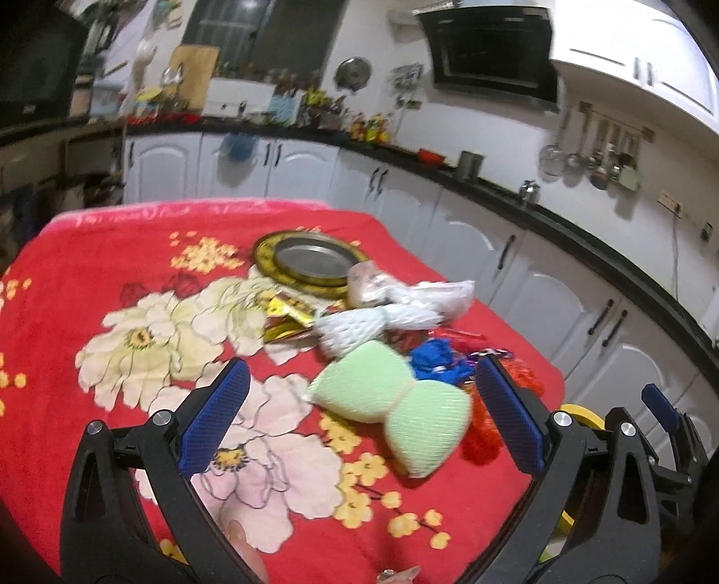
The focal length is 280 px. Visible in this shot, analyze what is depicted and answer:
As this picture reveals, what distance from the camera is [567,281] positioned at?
2.173 ft

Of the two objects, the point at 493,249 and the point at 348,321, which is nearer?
the point at 348,321

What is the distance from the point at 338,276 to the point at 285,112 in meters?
1.878

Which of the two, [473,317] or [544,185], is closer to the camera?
[473,317]

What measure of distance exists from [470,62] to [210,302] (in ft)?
5.802

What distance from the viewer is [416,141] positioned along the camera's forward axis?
171.7cm

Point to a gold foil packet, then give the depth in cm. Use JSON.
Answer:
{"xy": [290, 311], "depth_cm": 27.3}

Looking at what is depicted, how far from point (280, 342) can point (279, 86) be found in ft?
6.754

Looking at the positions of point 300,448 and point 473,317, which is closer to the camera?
point 300,448

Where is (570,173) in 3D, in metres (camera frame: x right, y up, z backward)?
(1.029, 0.546, -0.971)

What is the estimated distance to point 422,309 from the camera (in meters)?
0.305

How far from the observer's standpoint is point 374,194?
1354 mm

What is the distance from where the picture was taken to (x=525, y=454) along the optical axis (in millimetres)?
61

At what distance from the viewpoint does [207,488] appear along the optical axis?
0.128 metres

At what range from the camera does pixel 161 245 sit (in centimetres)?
33.2

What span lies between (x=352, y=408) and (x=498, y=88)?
166.6cm

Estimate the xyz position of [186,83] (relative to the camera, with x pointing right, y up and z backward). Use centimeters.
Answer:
(-111.1, 129.8, -115.0)

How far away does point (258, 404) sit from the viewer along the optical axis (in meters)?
0.204

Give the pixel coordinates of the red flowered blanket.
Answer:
[90, 270]
